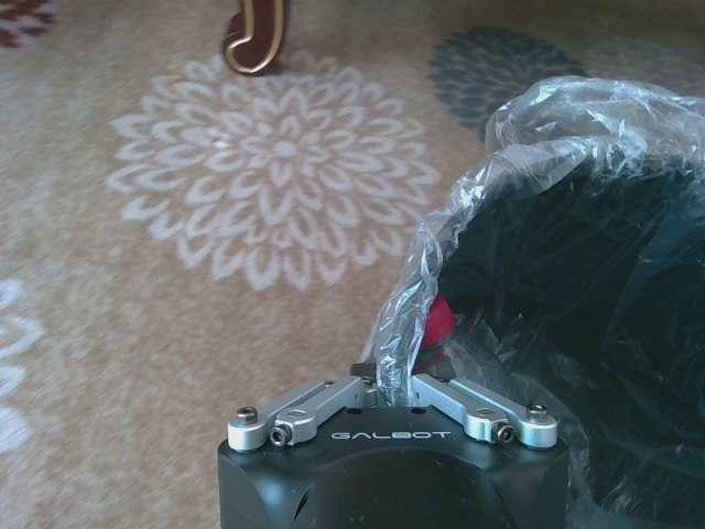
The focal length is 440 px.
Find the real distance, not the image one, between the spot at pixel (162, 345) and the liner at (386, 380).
360 mm

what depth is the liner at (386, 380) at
167 mm

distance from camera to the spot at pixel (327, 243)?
554 mm

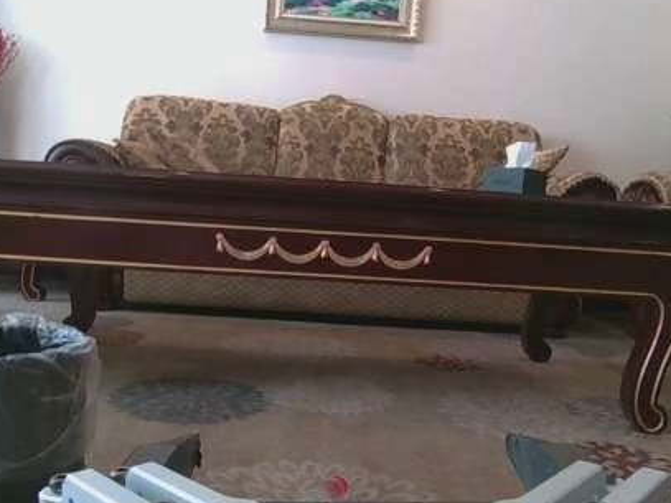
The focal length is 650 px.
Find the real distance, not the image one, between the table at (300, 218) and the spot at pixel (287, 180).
84 mm

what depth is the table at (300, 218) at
1347 mm

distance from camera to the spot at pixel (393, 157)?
3148 mm

